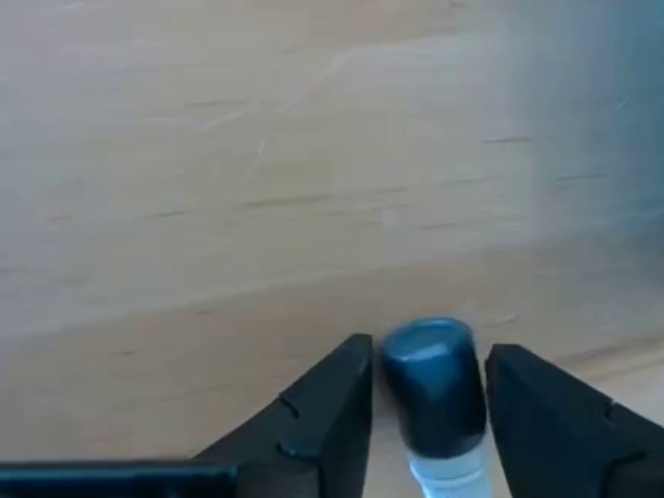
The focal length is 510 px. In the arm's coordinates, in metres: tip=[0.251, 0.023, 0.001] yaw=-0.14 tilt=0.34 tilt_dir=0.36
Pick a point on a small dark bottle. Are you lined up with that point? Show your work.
Small dark bottle: pixel (433, 394)
Spot straight below the gripper: (433, 358)
Error right in the image: about -0.002 m
Error up in the image: about -0.005 m
Image right, in the arm's axes = (cos(yaw), sin(yaw)) = (cos(-0.14), sin(-0.14)) = (0.990, -0.140)
Image up, in the arm's axes = (-sin(yaw), cos(yaw)) = (0.140, 0.990)
Move = error right * image right + error up * image up = -0.002 * (0.990, -0.140) + (-0.005) * (0.140, 0.990) = (-0.003, -0.005) m
New position = tip + move = (0.251, 0.023) + (-0.003, -0.005) = (0.248, 0.018) m
Distance to move = sqrt((-0.003)^2 + (-0.005)^2) = 0.006 m
Lined up (within 0.02 m)? 0.006 < 0.02, so yes
